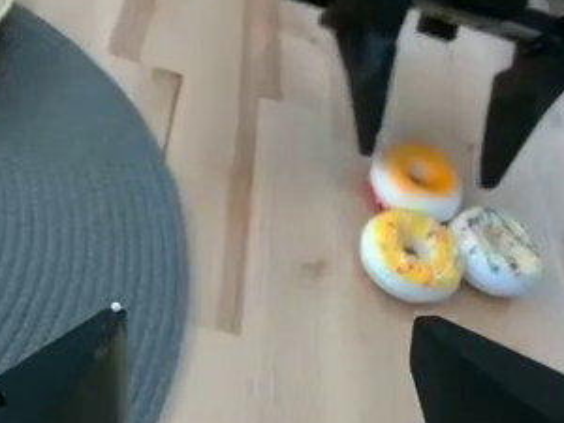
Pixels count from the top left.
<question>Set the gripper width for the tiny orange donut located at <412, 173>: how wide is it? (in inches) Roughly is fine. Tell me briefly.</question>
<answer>About 2 inches across.</answer>
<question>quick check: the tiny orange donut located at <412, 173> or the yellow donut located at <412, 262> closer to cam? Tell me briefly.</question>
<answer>The yellow donut, I think.</answer>
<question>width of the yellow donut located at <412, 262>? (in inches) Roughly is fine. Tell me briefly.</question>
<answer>2 inches, roughly.</answer>
